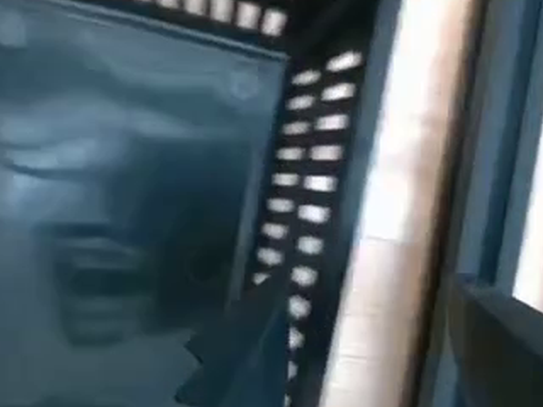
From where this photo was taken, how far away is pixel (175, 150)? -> 15.7 centimetres
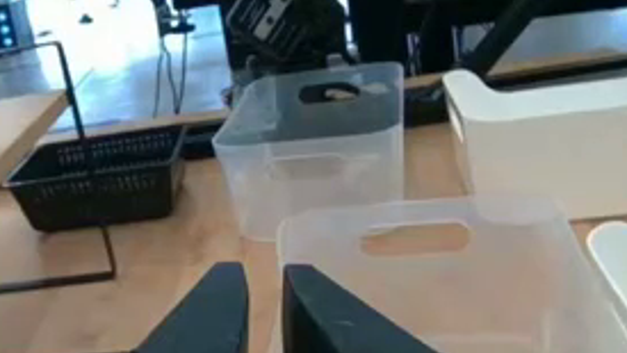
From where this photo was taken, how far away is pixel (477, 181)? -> 53.5 centimetres
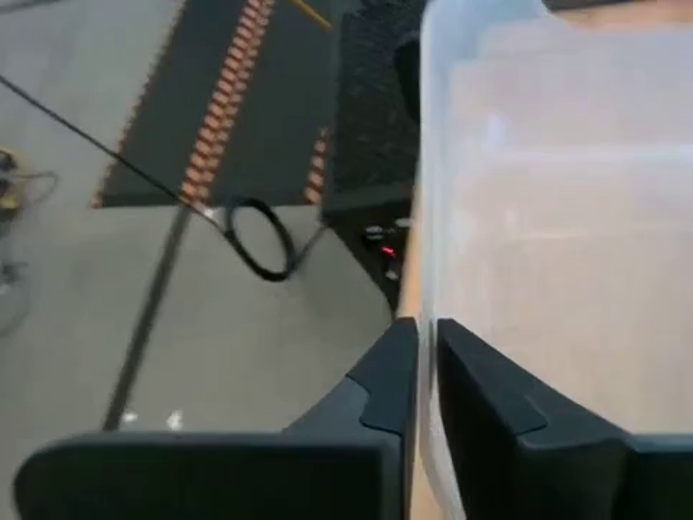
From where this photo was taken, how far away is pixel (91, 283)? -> 170.7 centimetres
